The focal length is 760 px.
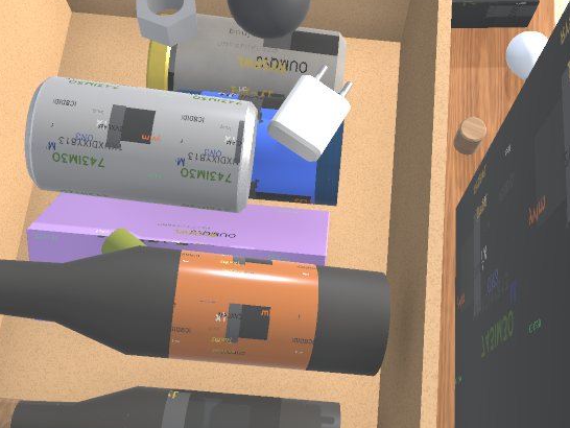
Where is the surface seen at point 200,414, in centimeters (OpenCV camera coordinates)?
(-5.4, 13.0, 49.6)

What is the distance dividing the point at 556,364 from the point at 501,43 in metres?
0.402

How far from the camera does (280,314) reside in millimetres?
402

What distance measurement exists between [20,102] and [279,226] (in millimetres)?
220

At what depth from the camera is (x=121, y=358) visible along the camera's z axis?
1.875ft

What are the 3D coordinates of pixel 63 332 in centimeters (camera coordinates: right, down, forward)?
(-16.5, 8.9, 57.9)

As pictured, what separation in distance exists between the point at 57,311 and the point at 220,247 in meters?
0.122

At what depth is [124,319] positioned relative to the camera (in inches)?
15.56

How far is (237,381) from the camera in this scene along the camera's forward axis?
564mm

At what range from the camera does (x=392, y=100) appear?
0.642 m

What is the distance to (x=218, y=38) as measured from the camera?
537 mm

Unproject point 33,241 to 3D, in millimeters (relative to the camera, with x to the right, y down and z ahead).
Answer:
(-162, 18, 504)

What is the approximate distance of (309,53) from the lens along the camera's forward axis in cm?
53.5

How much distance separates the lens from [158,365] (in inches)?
22.40

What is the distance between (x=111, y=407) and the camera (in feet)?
1.647
